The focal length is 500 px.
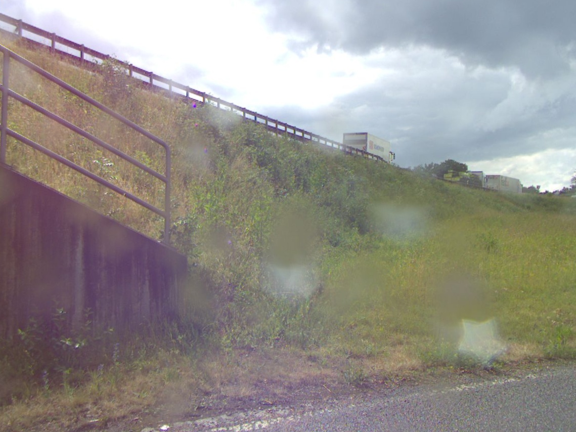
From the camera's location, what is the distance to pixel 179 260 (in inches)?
229

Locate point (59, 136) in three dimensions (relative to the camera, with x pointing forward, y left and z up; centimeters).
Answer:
(774, 376, 125)

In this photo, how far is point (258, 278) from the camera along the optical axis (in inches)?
297

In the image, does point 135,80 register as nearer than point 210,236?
No

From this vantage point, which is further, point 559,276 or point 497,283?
point 559,276

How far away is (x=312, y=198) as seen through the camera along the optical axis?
15701 millimetres

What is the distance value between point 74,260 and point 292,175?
49.2 ft

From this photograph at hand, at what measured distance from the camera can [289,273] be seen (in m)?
8.62

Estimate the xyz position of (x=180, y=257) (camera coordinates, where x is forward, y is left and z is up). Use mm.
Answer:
(5825, 1290, -478)

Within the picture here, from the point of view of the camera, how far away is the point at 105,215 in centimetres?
593

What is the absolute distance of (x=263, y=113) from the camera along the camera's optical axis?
30.5m

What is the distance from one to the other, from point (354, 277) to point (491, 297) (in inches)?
91.2

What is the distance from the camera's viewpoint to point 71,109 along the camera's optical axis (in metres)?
9.57

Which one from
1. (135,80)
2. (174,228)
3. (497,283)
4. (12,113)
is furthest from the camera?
(135,80)

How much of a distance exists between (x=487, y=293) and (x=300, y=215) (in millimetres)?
5868

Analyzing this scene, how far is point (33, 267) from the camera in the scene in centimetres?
483

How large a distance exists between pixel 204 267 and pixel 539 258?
8.73 meters

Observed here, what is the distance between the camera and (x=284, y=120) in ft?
110

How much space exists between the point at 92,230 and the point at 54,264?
0.51 metres

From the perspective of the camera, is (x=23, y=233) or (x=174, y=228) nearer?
(x=23, y=233)

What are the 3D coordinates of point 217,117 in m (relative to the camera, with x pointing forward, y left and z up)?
(20.00, 2.91, 3.85)

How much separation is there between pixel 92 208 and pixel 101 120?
539 centimetres

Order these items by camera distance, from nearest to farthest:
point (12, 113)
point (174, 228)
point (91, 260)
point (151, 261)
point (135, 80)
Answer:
point (91, 260) → point (151, 261) → point (174, 228) → point (12, 113) → point (135, 80)
